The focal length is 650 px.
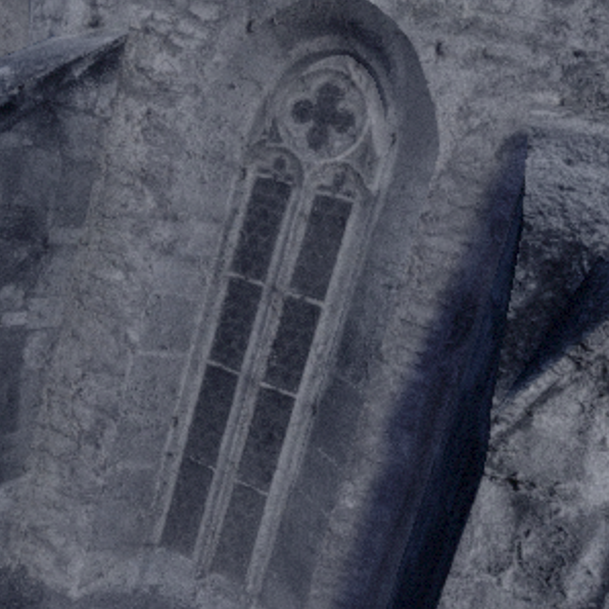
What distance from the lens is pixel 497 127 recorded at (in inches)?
127

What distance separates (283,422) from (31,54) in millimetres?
2548

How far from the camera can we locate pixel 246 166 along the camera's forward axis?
3.77 metres

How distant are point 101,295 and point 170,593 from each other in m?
1.96

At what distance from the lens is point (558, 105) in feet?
10.4

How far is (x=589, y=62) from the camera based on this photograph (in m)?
3.10

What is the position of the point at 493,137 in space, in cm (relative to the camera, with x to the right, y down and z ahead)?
(92, -83, 324)

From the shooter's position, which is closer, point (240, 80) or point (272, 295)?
point (240, 80)

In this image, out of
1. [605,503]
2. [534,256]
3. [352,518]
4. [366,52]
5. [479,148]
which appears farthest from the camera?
[352,518]

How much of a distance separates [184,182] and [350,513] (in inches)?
81.5

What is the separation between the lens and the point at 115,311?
12.5ft

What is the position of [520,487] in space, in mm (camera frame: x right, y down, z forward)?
(722, 611, 2320)

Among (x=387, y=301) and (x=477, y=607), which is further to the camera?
(x=387, y=301)

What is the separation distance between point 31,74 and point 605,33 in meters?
2.79

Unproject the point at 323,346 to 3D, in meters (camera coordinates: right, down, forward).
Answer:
(0.10, 0.23, 3.86)

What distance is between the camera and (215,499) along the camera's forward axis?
4209mm

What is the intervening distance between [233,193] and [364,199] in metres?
0.76

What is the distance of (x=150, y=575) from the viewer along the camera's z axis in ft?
14.1

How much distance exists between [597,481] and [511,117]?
177 cm

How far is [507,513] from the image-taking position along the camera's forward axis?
2.34m

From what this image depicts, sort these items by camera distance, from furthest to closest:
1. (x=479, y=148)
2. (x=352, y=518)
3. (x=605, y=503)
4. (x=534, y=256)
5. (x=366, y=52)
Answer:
(x=352, y=518) → (x=366, y=52) → (x=479, y=148) → (x=534, y=256) → (x=605, y=503)

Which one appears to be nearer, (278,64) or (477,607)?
(477,607)

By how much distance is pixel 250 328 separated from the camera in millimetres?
3970
